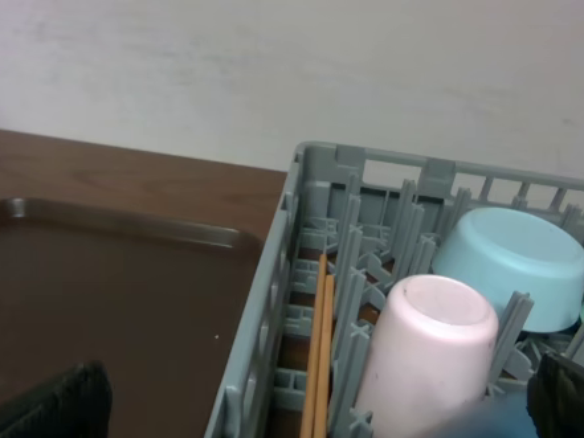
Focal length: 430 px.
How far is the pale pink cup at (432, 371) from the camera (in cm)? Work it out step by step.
True size ≈ 5.9 cm
Opposite edges: (369, 355), (484, 384)
Size in the image = sqrt((484 - 369)^2 + (384 - 355)^2) = 119 px
Distance from the camera = focal length * true size / size in the image = 430 * 5.9 / 119 = 21.3 cm
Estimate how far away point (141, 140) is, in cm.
62.4
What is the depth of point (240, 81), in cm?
57.0
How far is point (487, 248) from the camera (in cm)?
31.1
